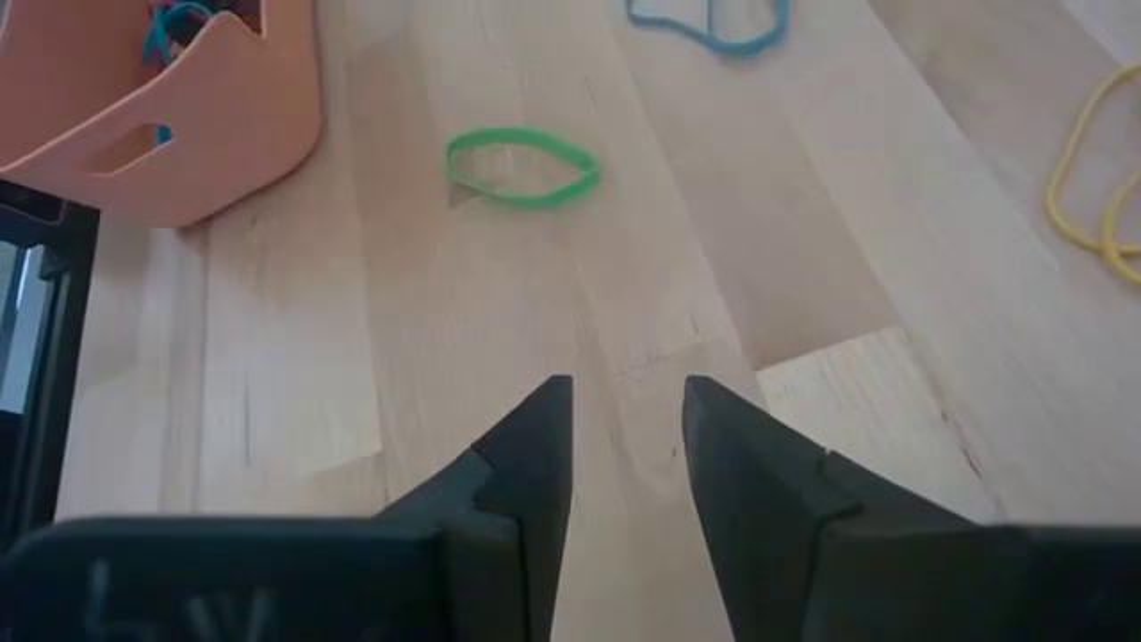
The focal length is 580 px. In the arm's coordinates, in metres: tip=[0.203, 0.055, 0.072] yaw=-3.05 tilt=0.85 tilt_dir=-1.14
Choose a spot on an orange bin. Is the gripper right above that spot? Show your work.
Orange bin: at (262, 107)
Where the gripper would land: (696, 482)
Offset right in the image ≈ -0.173 m
Offset up in the image ≈ 0.167 m
Image right, in the arm's axes = (cos(yaw), sin(yaw)) = (cos(-3.05), sin(-3.05)) = (-0.996, -0.091)
Image up, in the arm's axes = (-sin(yaw), cos(yaw)) = (0.091, -0.996)
Move = offset right × image right + offset up × image up = -0.173 × (-0.996, -0.091) + 0.167 × (0.091, -0.996) = (0.188, -0.151) m
Goal = tip + move = (0.203, 0.055) + (0.188, -0.151) = (0.391, -0.096) m
Distance to move = √(0.188² + (-0.151)²) = 0.241 m
Lined up (within 0.02 m)? 0.241 ≥ 0.02, so no
